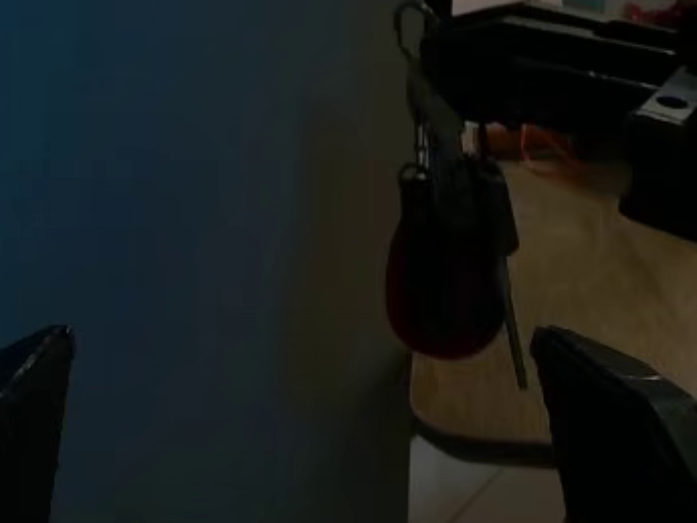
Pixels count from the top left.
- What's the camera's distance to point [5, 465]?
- 0.080 meters
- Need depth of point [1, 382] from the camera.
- 0.086 meters
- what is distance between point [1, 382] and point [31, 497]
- 0.014 meters
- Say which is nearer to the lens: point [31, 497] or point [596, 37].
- point [31, 497]
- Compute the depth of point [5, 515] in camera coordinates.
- 0.079 meters
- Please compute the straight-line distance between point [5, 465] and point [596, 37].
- 0.162 meters
